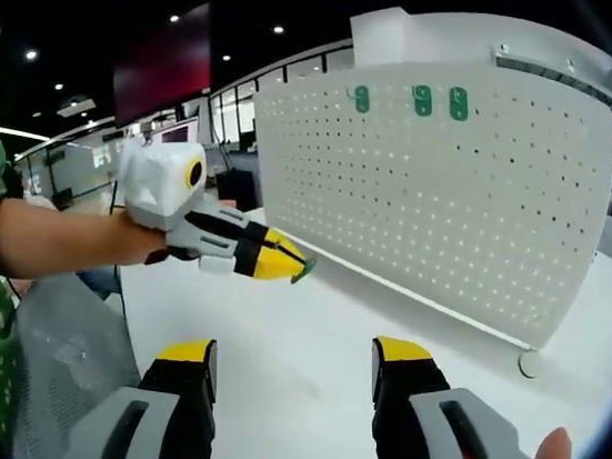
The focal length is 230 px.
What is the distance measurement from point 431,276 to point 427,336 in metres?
0.10

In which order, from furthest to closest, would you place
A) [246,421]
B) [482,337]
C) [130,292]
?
[130,292]
[482,337]
[246,421]

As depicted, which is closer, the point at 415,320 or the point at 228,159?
the point at 415,320

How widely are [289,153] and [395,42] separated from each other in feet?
8.54

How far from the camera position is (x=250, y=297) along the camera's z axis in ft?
1.30

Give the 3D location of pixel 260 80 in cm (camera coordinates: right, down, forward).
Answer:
(-98.1, -336.0, 444.8)

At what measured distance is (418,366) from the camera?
2.82 inches

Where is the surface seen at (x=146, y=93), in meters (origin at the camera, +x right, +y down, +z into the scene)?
(-0.600, -0.523, 0.628)

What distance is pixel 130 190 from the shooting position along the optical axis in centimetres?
15.1

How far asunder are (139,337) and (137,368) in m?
0.06

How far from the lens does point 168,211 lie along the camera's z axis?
165mm

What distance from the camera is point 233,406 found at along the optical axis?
8.25 inches

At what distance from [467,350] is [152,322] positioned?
1.678 ft

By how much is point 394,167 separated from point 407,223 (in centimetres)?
8.9

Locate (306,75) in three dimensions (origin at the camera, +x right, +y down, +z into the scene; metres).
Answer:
(0.036, -2.886, 3.706)

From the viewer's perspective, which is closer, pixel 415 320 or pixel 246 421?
pixel 246 421

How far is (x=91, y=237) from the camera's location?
0.17m

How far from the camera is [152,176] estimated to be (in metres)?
0.15

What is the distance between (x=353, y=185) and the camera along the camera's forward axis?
397 millimetres

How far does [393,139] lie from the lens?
312mm

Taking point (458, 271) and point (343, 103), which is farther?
point (343, 103)

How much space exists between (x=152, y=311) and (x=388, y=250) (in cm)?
44.2

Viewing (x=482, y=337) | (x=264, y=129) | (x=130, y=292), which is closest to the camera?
(x=482, y=337)
